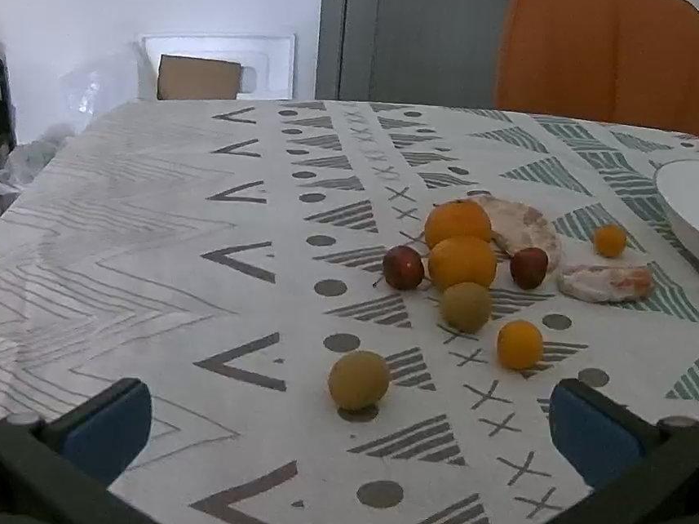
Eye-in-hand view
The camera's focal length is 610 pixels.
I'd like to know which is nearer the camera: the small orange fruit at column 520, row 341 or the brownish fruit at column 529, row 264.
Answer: the small orange fruit
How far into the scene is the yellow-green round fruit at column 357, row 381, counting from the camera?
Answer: 263 mm
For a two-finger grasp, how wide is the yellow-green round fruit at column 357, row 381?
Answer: 28 mm
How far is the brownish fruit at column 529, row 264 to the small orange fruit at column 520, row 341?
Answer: 78 mm
